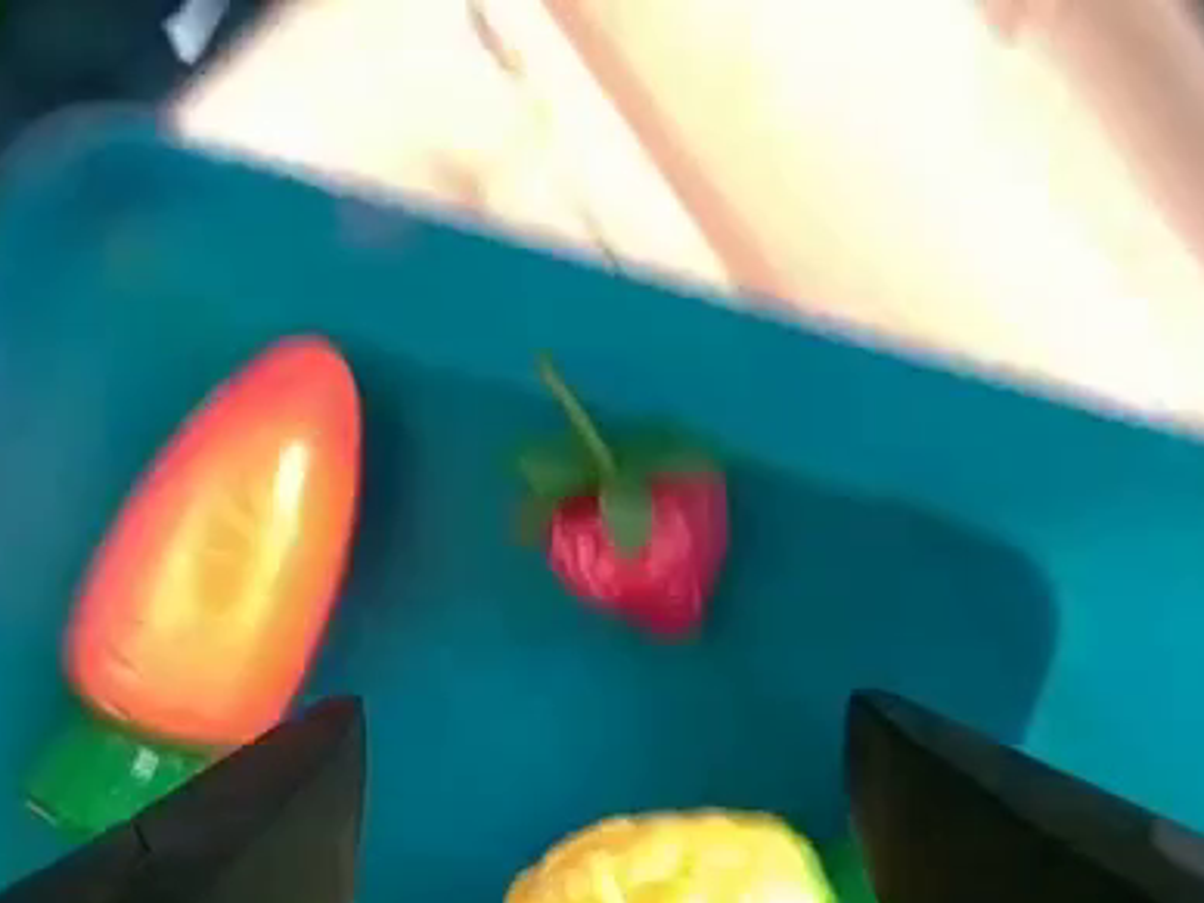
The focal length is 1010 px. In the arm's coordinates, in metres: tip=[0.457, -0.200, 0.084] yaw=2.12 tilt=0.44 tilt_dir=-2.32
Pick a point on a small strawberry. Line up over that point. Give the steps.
Small strawberry: pixel (631, 513)
Spot straight below the gripper: (632, 685)
Gap right in the image ≈ 0.001 m
Gap up in the image ≈ 0.029 m
Image right, in the arm's axes = (cos(yaw), sin(yaw)) = (cos(2.12), sin(2.12)) = (-0.522, 0.853)
Image up, in the arm's axes = (-sin(yaw), cos(yaw)) = (-0.853, -0.522)
Move = gap right · image right + gap up · image up = 0.001 · (-0.522, 0.853) + 0.029 · (-0.853, -0.522) = (-0.025, -0.014) m
Target = tip + move = (0.457, -0.200) + (-0.025, -0.014) = (0.432, -0.214) m
Distance to move = √((-0.025)² + (-0.014)²) = 0.029 m
Lined up before moving (within 0.02 m)? 0.029 ≥ 0.02, so no
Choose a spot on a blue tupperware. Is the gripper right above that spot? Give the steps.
Blue tupperware: pixel (1022, 560)
Spot straight below the gripper: (632, 685)
Gap right in the image ≈ 0.072 m
Gap up in the image ≈ 0.023 m
Image right, in the arm's axes = (cos(yaw), sin(yaw)) = (cos(2.12), sin(2.12)) = (-0.522, 0.853)
Image up, in the arm's axes = (-sin(yaw), cos(yaw)) = (-0.853, -0.522)
Move = gap right · image right + gap up · image up = 0.072 · (-0.522, 0.853) + 0.023 · (-0.853, -0.522) = (-0.057, 0.049) m
Target = tip + move = (0.457, -0.200) + (-0.057, 0.049) = (0.400, -0.151) m
Distance to move = √((-0.057)² + 0.049²) = 0.075 m
Lined up (within 0.02 m)? 0.075 ≥ 0.02, so no
